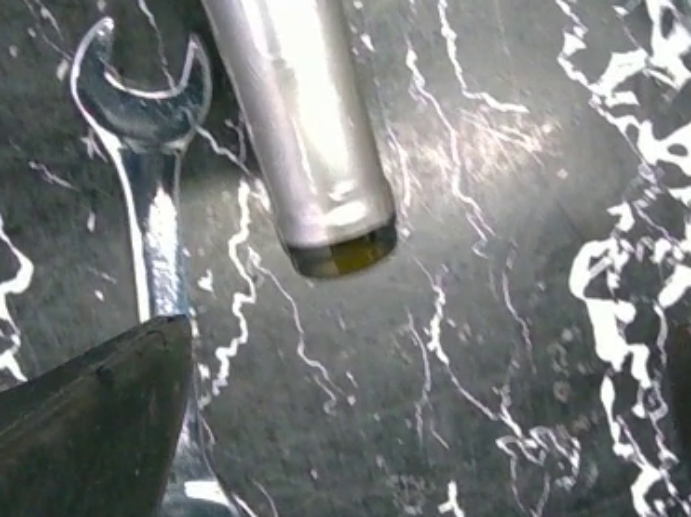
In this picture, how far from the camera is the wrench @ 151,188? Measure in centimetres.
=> 22.9cm from the camera.
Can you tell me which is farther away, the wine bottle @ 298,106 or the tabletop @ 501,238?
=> That's the tabletop.
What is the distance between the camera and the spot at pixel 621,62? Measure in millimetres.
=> The camera is 244mm from the spot at pixel 621,62.
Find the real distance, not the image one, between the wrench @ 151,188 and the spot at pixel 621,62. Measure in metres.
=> Estimated: 0.147m.
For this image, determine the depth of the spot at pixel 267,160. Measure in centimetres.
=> 18.2cm or so.
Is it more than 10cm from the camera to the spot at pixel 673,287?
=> yes
